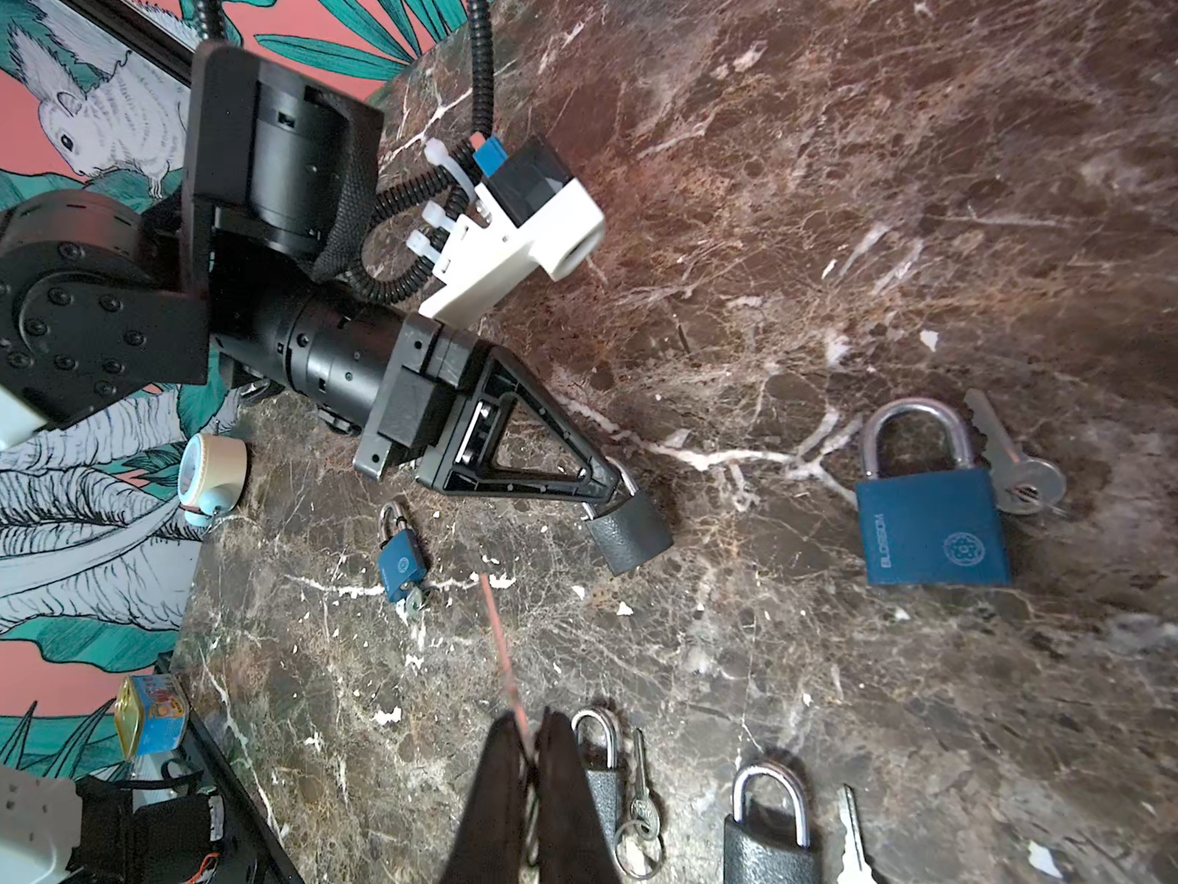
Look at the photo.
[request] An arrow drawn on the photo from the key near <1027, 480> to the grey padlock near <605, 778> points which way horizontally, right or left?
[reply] left
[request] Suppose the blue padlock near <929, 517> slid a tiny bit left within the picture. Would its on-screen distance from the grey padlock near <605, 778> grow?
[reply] no
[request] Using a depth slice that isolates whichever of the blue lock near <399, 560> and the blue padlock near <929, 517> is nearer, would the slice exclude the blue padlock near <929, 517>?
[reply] no
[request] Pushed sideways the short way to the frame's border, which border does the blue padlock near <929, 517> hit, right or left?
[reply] right
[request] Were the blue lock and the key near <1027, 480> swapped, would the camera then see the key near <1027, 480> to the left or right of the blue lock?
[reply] left
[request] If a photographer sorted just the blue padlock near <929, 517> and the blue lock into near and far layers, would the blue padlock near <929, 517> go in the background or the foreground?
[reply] the foreground
